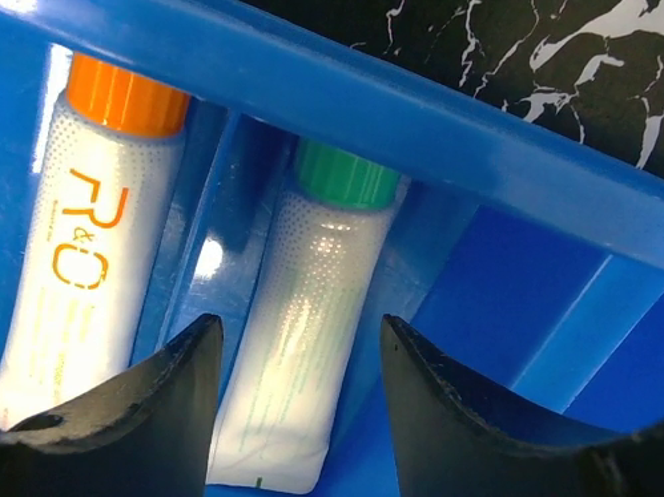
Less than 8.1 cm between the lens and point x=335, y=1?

No

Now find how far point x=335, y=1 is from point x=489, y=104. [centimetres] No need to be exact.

5 cm

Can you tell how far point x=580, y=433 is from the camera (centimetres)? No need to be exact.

7 cm

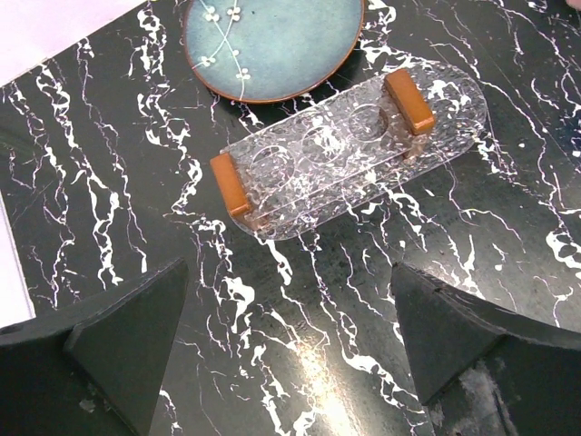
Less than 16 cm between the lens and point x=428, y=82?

No

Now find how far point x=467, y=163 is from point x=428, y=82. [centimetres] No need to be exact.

10 cm

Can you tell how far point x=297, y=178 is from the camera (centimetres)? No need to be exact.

31 cm

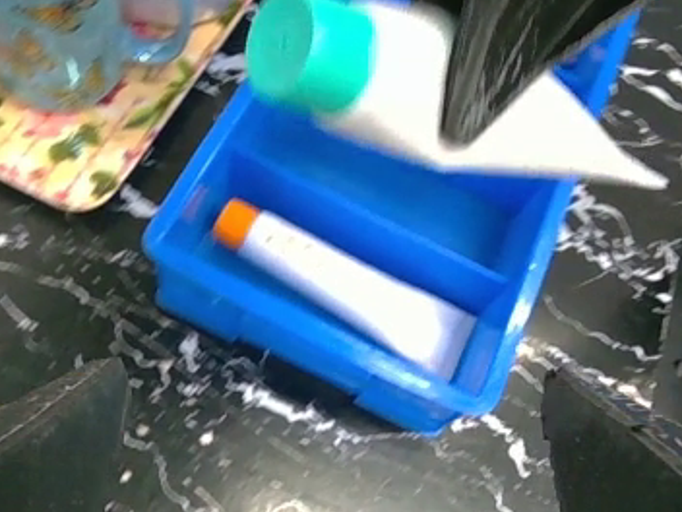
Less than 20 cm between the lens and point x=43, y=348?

No

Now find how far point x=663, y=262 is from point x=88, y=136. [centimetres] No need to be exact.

41 cm

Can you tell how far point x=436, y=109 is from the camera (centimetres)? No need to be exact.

20 cm

